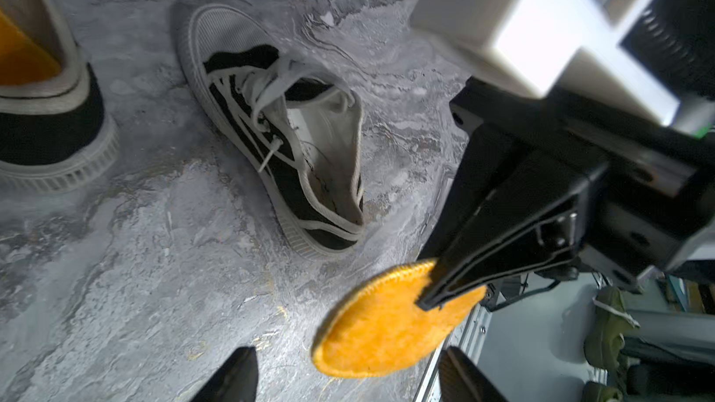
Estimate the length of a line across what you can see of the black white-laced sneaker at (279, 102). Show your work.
Physical size ≈ 25.7 cm
Edge pixels: (217, 4), (363, 232)
Apparent size = √((363 - 217)² + (232 - 4)²) = 271 px
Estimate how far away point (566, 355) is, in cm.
61.4
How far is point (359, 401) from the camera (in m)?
0.319
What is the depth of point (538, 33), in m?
0.073
